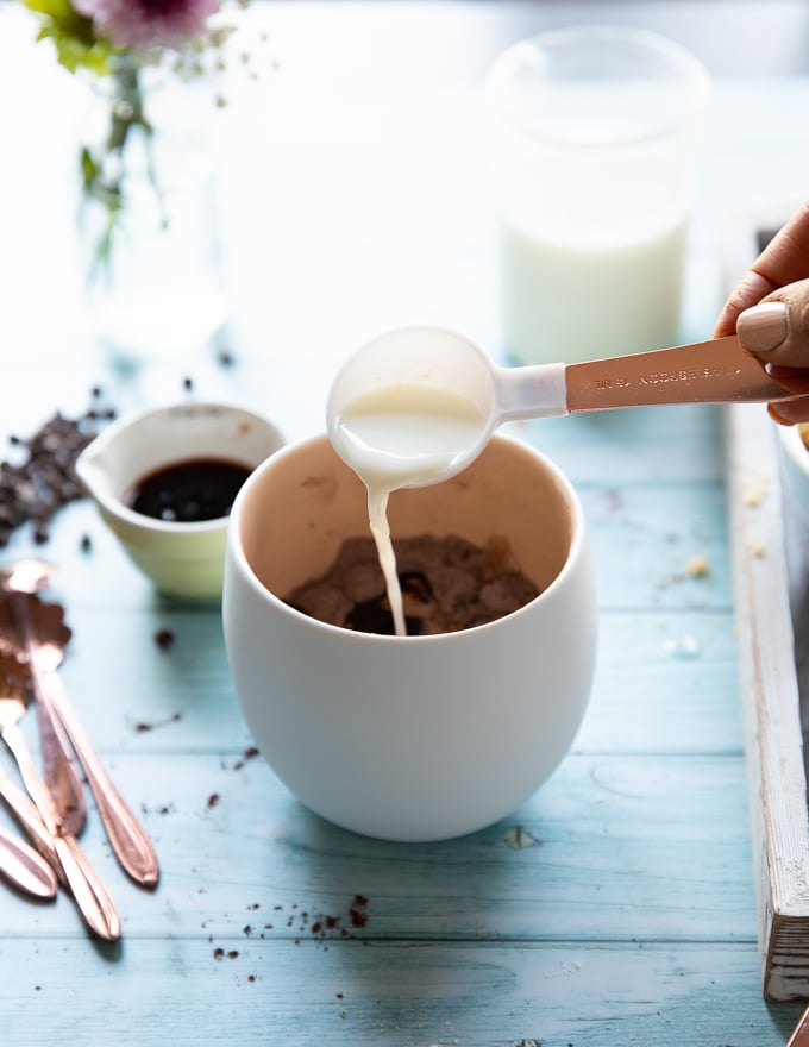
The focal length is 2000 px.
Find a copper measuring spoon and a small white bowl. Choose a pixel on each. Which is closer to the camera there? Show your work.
Copper measuring spoon: pixel (512, 392), depth ~ 53.1 cm
Small white bowl: pixel (152, 452), depth ~ 66.4 cm
Depths: 53.1 < 66.4
Closer to the camera: copper measuring spoon
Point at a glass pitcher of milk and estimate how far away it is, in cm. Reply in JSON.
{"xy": [594, 190], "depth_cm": 71.0}
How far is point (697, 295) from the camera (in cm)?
77.9
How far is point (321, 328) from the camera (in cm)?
76.6
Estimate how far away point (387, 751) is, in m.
0.52
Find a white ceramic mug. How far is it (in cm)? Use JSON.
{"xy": [408, 689], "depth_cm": 50.9}
